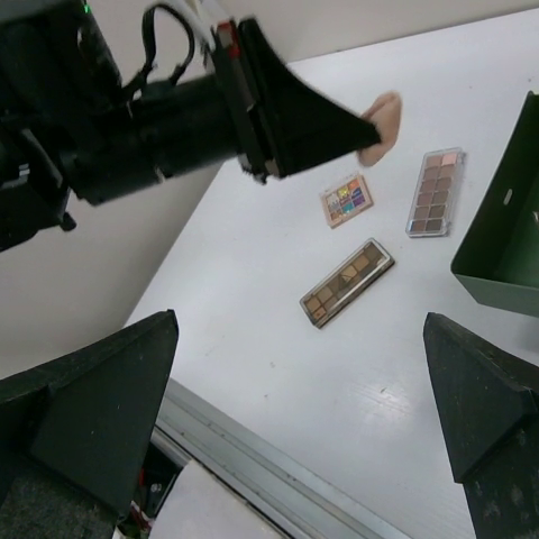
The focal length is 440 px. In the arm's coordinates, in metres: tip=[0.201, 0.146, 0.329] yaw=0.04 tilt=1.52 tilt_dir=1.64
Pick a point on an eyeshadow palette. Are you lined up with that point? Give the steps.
Eyeshadow palette: at (371, 261)
Where the gripper would land if lowered straight down: (523, 480)
Gap right in the picture ~ -0.113 m
Gap up in the picture ~ 0.265 m
Picture right, in the arm's axes = (cos(yaw), sin(yaw)) = (cos(0.04), sin(0.04)) = (0.999, 0.040)
Picture up, in the arm's axes = (-sin(yaw), cos(yaw)) = (-0.040, 0.999)
Move = gap right * picture right + gap up * picture up = -0.113 * (0.999, 0.040) + 0.265 * (-0.040, 0.999) = (-0.123, 0.260) m
Goal = tip + move = (0.201, 0.146) + (-0.123, 0.260) = (0.078, 0.406) m
Length of the move = sqrt((-0.123)**2 + 0.260**2) = 0.288 m
Lined up (within 0.02 m)? 0.288 >= 0.02, so no
